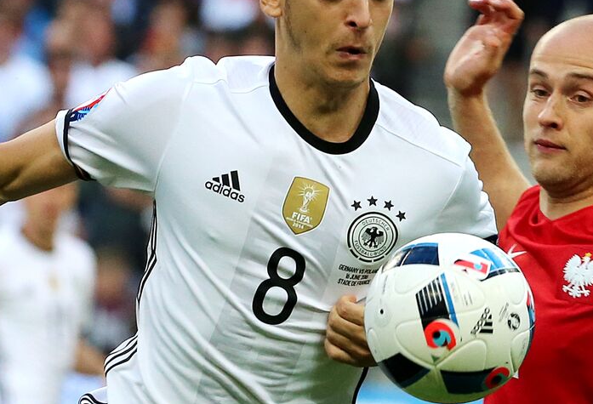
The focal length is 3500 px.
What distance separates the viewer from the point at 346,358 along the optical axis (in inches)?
370

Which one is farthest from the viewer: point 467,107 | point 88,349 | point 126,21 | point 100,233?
point 126,21

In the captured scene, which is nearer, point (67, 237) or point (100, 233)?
point (67, 237)

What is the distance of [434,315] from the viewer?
29.3ft

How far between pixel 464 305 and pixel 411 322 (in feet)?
0.48

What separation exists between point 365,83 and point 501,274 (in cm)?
94

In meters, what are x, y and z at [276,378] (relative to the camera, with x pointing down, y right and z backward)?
(0.48, -0.05, -9.57)

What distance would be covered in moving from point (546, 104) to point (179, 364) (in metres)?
1.24

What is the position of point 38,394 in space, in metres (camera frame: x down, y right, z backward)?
(1.02, -1.36, -18.47)

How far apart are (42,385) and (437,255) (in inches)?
379

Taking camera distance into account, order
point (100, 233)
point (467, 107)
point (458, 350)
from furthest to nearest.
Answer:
point (100, 233)
point (467, 107)
point (458, 350)

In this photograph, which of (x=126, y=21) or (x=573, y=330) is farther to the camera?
(x=126, y=21)

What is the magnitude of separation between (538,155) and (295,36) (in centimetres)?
74

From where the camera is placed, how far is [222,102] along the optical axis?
9692 mm

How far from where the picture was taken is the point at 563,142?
947 cm

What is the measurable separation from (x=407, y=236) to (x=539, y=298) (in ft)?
1.41

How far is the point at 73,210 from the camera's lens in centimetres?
2672

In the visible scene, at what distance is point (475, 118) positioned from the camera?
1104cm

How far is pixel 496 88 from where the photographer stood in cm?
2960

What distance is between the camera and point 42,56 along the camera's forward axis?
1259 inches

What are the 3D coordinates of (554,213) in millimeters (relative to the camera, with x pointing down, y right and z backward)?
(31, 726, -9846)

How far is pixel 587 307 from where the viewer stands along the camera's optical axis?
9272mm

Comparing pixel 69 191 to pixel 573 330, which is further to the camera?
pixel 69 191
